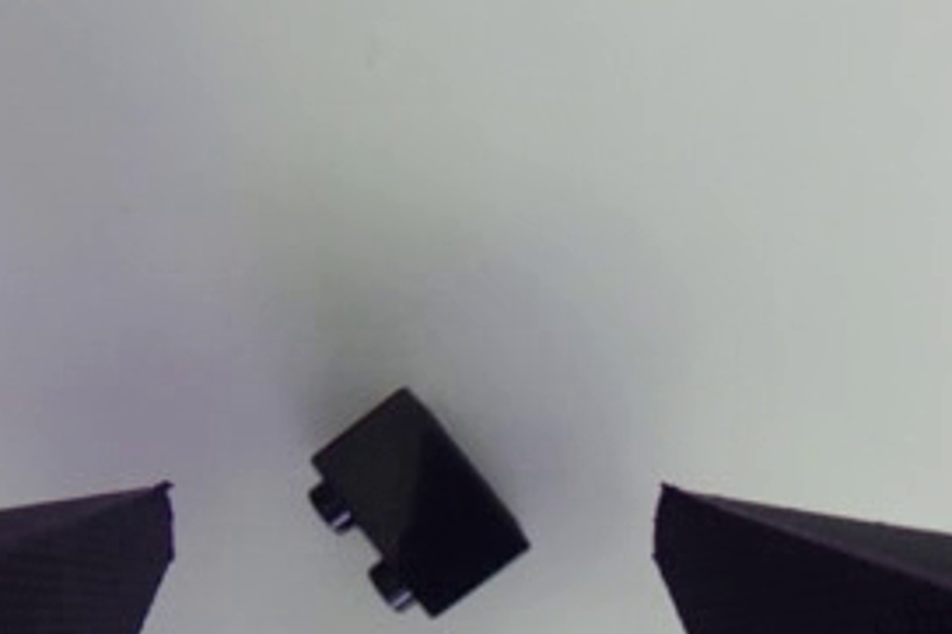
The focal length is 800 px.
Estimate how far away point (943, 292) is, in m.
0.146
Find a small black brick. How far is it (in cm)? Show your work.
Pixel: (414, 509)
Endpoints: (349, 429), (474, 590)
Span in pixels = √((474 - 349)² + (590 - 429)²) = 204 px
Physical span ≈ 3.1 cm
Depth = focal length × physical span / span in pixels = 800 × 3.1 / 204 = 12.2 cm
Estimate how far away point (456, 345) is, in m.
0.152
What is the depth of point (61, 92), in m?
0.172
